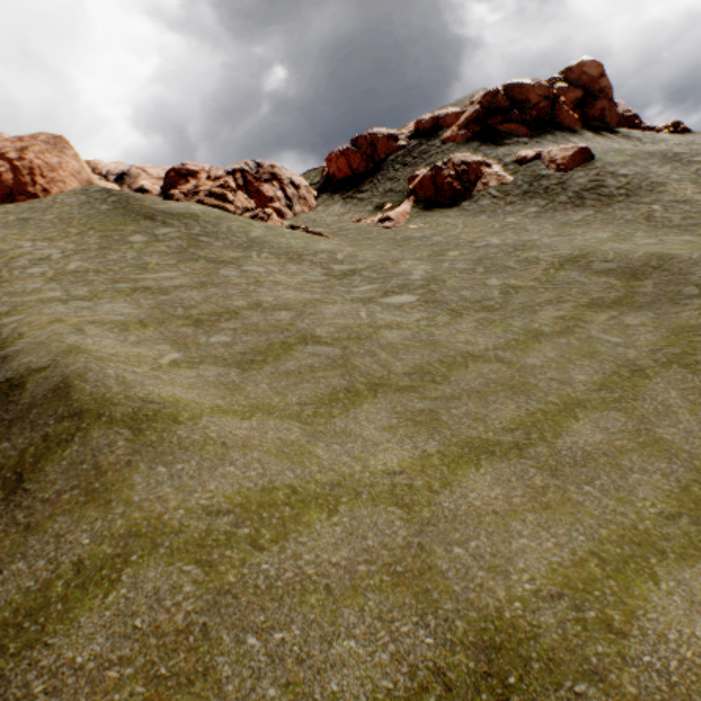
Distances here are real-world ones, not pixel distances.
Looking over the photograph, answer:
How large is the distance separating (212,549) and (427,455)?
4.41m

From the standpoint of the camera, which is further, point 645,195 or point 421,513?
point 645,195

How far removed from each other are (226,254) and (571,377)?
1622 cm

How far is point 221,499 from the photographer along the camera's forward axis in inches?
310

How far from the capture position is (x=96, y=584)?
21.7ft

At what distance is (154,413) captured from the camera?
961 centimetres

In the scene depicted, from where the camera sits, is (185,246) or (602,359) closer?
(602,359)

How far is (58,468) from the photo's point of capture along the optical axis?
855cm

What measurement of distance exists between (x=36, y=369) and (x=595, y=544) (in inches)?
456

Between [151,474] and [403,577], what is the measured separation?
13.7 ft

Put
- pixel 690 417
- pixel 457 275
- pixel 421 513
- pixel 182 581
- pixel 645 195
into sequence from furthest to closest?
pixel 645 195 → pixel 457 275 → pixel 690 417 → pixel 421 513 → pixel 182 581

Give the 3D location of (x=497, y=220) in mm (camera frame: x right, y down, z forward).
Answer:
(8821, -7831, 29044)

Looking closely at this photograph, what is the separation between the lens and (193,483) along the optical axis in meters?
8.16

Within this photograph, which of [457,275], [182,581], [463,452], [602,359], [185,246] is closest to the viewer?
[182,581]

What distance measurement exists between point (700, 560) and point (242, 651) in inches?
254

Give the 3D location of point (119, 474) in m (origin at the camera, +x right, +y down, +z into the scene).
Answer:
(-3.59, 1.89, 8.17)

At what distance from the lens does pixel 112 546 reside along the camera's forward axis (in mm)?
7053

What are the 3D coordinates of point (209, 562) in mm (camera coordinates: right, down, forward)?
(-1796, 2677, 6781)

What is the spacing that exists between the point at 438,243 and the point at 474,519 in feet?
66.9

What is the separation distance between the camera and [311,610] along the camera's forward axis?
649 centimetres

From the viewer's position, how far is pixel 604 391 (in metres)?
12.1

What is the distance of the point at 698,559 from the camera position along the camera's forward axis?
295 inches

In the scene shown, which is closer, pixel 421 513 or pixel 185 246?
pixel 421 513
